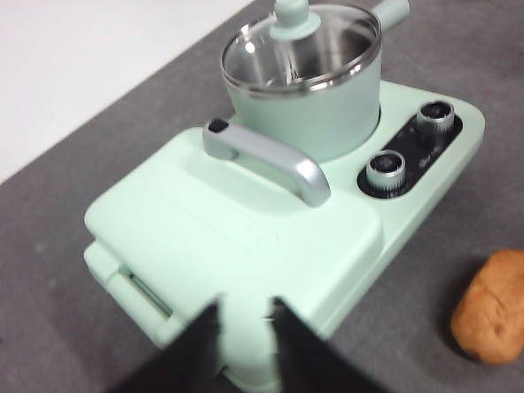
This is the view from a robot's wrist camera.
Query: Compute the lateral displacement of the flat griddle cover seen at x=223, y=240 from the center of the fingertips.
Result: left by 20 millimeters
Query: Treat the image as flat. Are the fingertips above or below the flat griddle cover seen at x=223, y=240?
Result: below
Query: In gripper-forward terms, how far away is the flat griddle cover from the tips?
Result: approximately 199 millimeters
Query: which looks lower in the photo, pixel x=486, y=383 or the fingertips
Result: pixel x=486, y=383
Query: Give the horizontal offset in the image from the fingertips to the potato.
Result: right by 170 millimeters
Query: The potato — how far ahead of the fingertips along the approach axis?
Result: approximately 137 millimeters
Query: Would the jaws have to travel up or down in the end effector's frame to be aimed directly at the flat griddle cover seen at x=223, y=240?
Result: down
